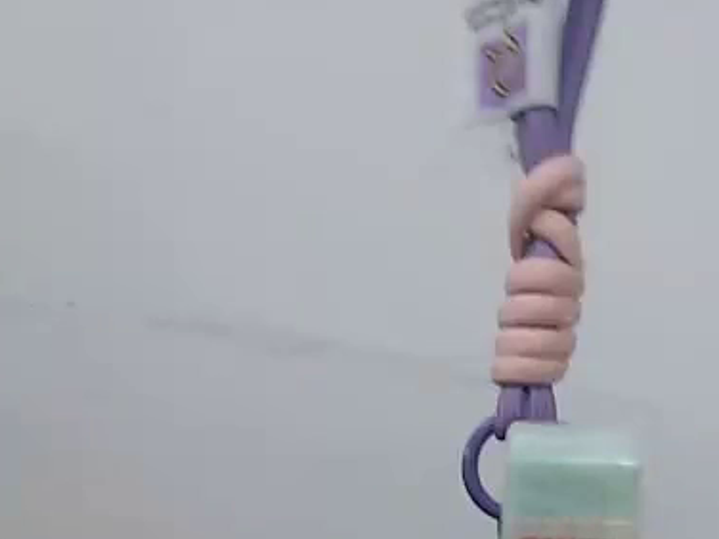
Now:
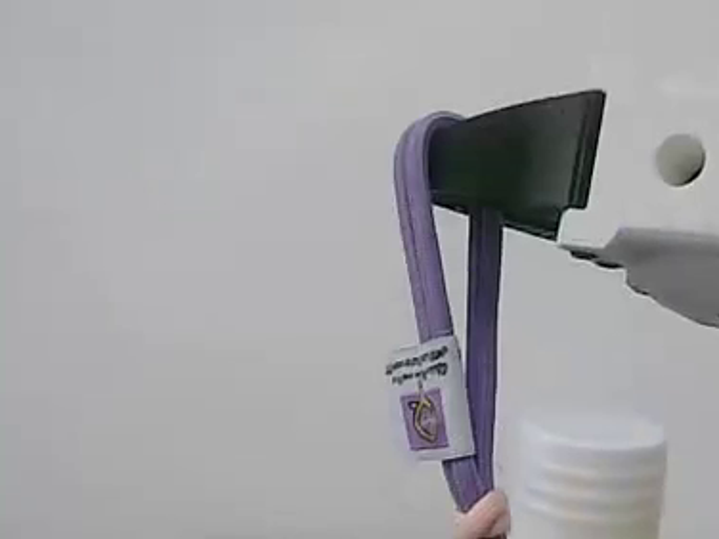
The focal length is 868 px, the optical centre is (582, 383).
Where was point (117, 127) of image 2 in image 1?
out of view
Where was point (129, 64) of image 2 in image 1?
out of view
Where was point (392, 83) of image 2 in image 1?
out of view
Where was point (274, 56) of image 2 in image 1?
out of view
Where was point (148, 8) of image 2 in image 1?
out of view
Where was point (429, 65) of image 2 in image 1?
out of view
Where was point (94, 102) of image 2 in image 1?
out of view
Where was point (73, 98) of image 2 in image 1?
out of view
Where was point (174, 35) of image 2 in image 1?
out of view
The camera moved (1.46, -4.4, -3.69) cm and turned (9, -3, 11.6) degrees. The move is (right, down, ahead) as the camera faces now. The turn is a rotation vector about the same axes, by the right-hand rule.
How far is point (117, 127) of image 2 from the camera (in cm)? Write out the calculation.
In image 1: out of view, so can't triangulate
Estimated depth ≈ 98.6 cm
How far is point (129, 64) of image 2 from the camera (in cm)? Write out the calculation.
In image 1: out of view, so can't triangulate
Estimated depth ≈ 97.8 cm
